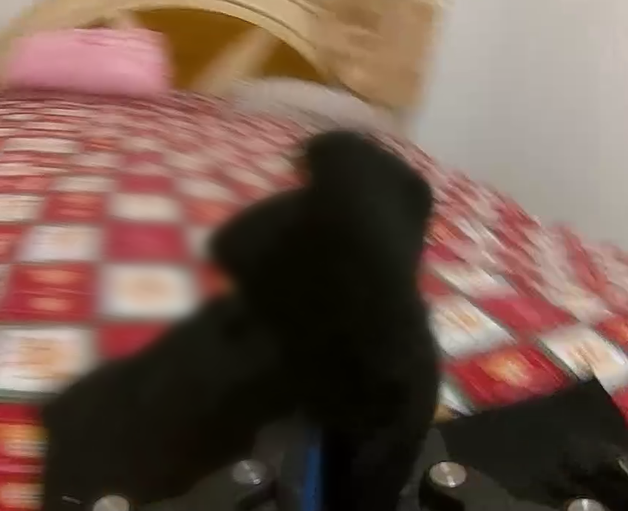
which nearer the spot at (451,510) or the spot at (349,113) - The spot at (451,510).
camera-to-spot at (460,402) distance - 313 millimetres.
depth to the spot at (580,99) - 1583 millimetres.
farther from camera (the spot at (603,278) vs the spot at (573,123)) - The spot at (573,123).
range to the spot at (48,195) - 543 millimetres.
